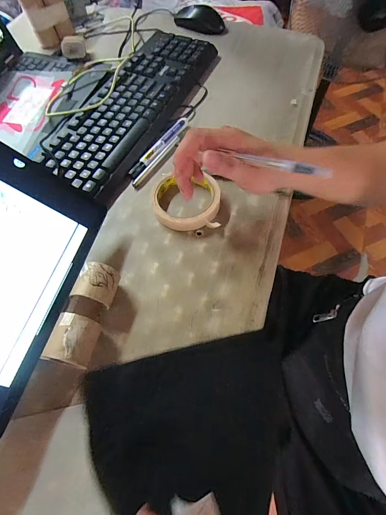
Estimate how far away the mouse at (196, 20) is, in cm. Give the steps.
Opposite edges: (173, 15), (225, 29)
Real size parallel to the image plane ≈ 12.1 cm
Size in the image = √((225 − 173)² + (29 − 15)²) = 54 px
Focal length ≈ 280 px
Distance from the camera = focal length × real size / size in the image = 280 × 12.1 / 54 = 62.7 cm
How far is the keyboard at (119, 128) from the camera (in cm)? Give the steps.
Opposite edges: (181, 35), (68, 183)
Real size parallel to the image plane ≈ 31.8 cm
Size in the image = √((181 − 68)² + (183 − 35)²) = 186 px
Distance from the camera = focal length × real size / size in the image = 280 × 31.8 / 186 = 47.9 cm
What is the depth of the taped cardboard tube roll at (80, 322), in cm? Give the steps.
Opposite edges: (102, 263), (64, 363)
Real size parallel to the image plane ≈ 11.1 cm
Size in the image = √((102 − 64)² + (363 − 263)²) = 107 px
Distance from the camera = focal length × real size / size in the image = 280 × 11.1 / 107 = 29.0 cm
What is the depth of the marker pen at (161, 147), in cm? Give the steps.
Opposite edges: (129, 175), (187, 119)
Real size parallel to the image plane ≈ 12.7 cm
Size in the image = √((187 − 129)² + (175 − 119)²) = 81 px
Distance from the camera = focal length × real size / size in the image = 280 × 12.7 / 81 = 43.9 cm
